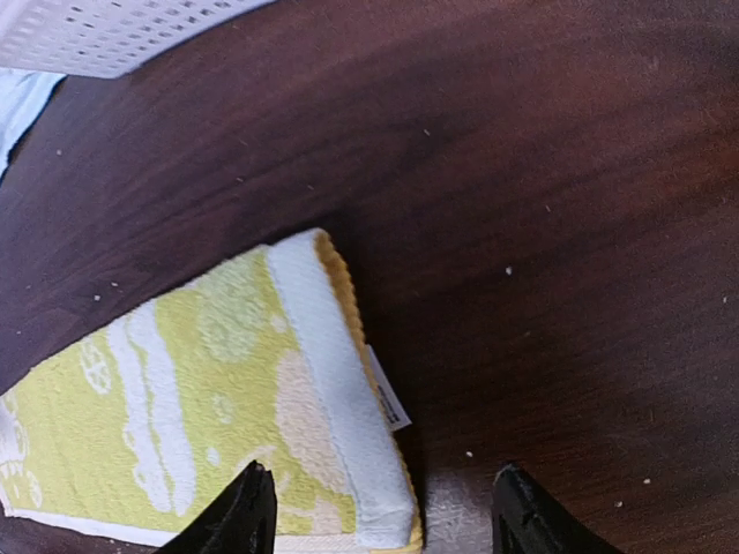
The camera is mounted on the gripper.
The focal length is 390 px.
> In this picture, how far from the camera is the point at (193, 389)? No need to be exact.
14 cm
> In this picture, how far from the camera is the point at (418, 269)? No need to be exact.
13 cm
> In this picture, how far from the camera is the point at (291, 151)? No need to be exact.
15 cm
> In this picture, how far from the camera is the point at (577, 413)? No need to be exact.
10 cm
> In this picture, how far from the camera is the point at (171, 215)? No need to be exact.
17 cm
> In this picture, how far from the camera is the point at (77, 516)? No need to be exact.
19 cm
